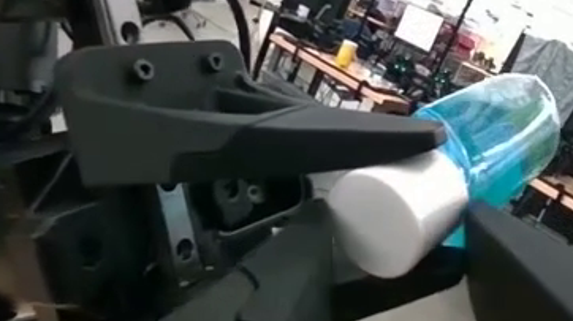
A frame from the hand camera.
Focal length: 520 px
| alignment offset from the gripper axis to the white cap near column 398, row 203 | 3 millimeters to the left, then 12 millimeters up |
